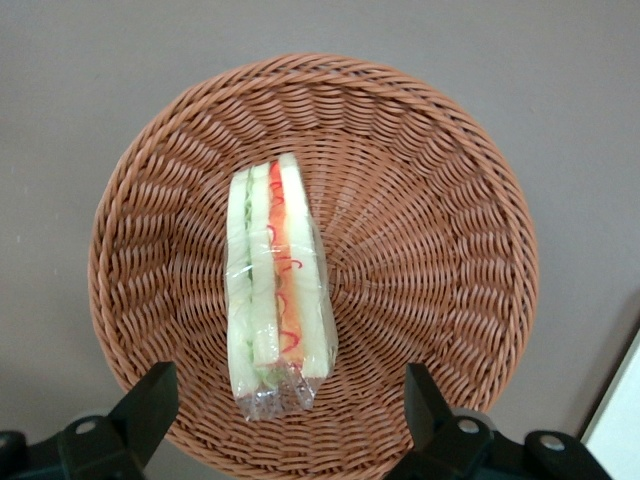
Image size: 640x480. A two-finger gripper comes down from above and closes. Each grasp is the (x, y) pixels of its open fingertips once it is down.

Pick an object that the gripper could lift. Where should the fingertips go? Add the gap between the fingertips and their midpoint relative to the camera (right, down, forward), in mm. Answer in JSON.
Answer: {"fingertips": [[207, 354], [345, 282]], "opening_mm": 83, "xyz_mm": [-25, 39, 203]}

